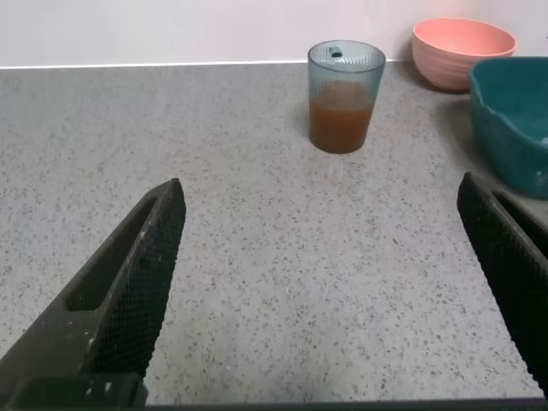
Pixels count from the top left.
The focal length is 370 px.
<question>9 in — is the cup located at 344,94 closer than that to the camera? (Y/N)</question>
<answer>N.</answer>
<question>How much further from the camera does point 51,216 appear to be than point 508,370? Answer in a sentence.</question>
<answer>The camera's distance to point 51,216 is greater than its distance to point 508,370 by 4.7 in.</answer>
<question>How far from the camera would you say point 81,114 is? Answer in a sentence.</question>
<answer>Along the camera's viewing axis, point 81,114 is 20.5 in out.</answer>
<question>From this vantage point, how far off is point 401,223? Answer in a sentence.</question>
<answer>The camera's distance to point 401,223 comes out to 14.4 in.</answer>
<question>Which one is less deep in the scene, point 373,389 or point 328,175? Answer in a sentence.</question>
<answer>Of point 373,389 and point 328,175, the shallower in depth is point 373,389.</answer>
